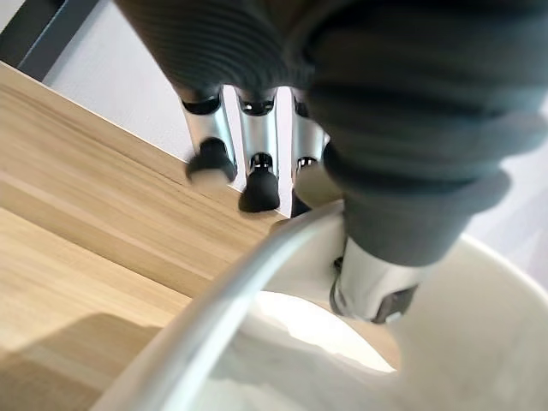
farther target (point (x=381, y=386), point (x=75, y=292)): point (x=381, y=386)
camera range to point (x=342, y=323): 14.0 centimeters
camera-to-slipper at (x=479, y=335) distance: 10.1 centimeters
